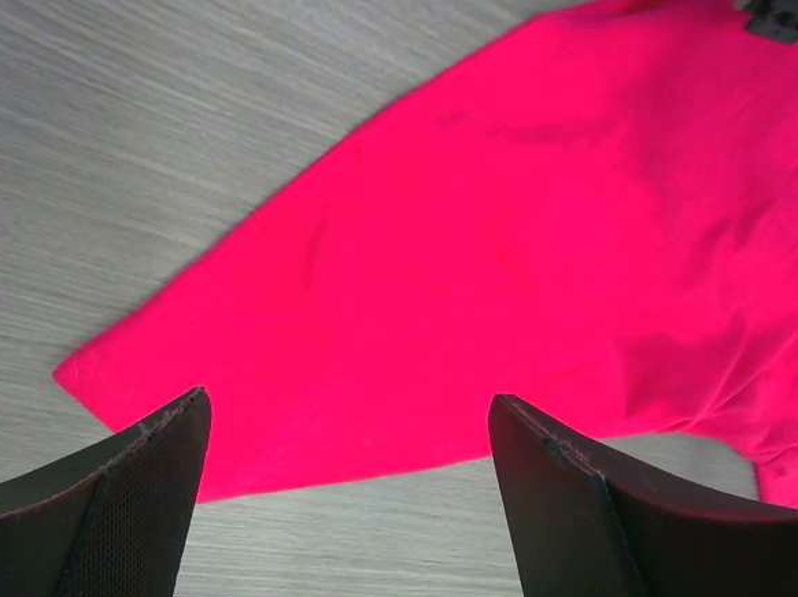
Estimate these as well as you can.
**Question:** tcp to the red cloth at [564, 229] along the approach axis, how far
**Answer:** 18.4 centimetres

**Question:** sideways offset the red cloth vs gripper
**Answer:** right 13.0 centimetres

